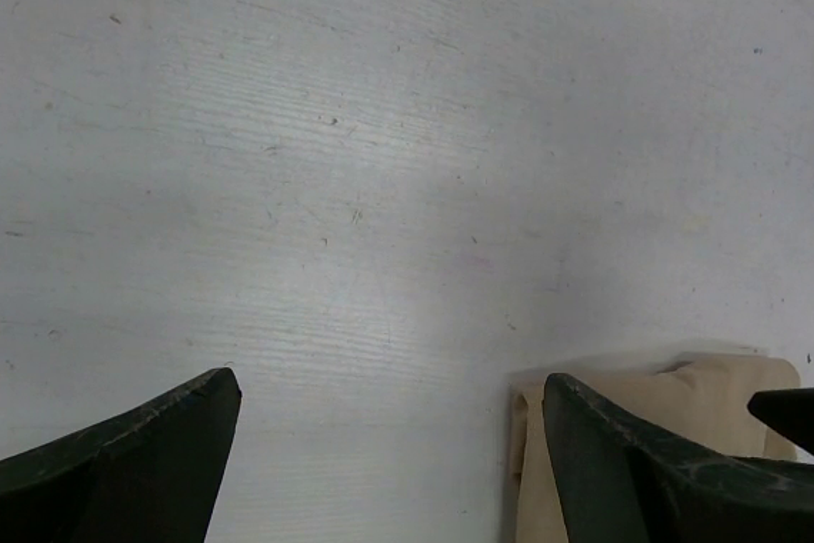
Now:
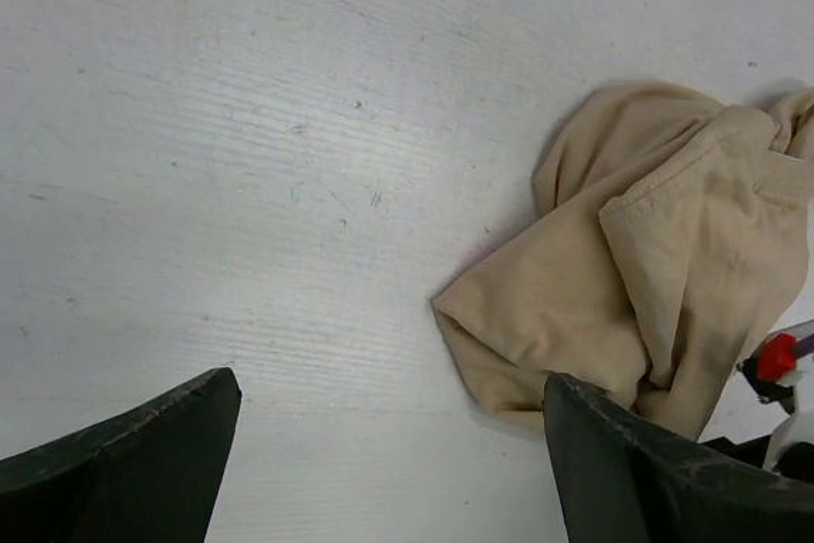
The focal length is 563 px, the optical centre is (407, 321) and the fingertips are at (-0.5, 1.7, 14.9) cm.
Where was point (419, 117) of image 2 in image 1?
[398, 130]
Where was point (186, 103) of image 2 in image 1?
[157, 132]
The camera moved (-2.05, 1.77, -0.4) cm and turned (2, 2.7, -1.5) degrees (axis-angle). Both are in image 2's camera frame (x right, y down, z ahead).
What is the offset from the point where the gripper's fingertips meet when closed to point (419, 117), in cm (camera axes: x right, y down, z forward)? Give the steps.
Same point in image 1: (398, 130)
Lens distortion: small
Without the rotation = (398, 130) rotated by (-2, -2.7, 1.5) degrees = (376, 151)
Parallax in x = 376 - 419 = -43 px
Pixels from centre = 376 - 407 = -31 px
Depth = (focal length * move right - pixels from centre * move ahead) / parallax = (563 * (-2.05) - (-31) * (-0.4)) / (-43) = (-1154.15 - 12.4) / (-43) = -1166.55 / (-43) = 27.1 cm
Right of the camera = (x - centre x) * depth / focal length = (419 - 407) * 27.1 / 563 = 0.6 cm
Down from the camera = (y - centre y) * depth / focal length = (117 - 321) * 27.1 / 563 = -9.8 cm
From the fingertips = (right, down, depth) - fingertips = (0.6, -9.8, 27.1) - (-0.5, 1.7, 14.9) = (1.1, -11.5, 12.2) cm
Between the fingers? no
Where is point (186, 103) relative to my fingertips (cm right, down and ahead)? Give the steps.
Same point in image 1: (157, 132)
Lens distortion: small
Without the rotation = (157, 132) rotated by (-2, -2.7, 1.5) degrees = (132, 143)
Parallax in x = 132 - 186 = -54 px
Pixels from centre = 132 - 407 = -275 px
Depth = (focal length * move right - pixels from centre * move ahead) / parallax = (563 * (-2.05) - (-275) * (-0.4)) / (-54) = (-1154.15 - 110) / (-54) = -1264.15 / (-54) = 23.4 cm
Right of the camera: about -9.3 cm
Down from the camera: about -9.1 cm
From the fingertips = (right, down, depth) - fingertips = (-9.3, -9.1, 23.4) - (-0.5, 1.7, 14.9) = (-8.8, -10.8, 8.5) cm
Between the fingers? no
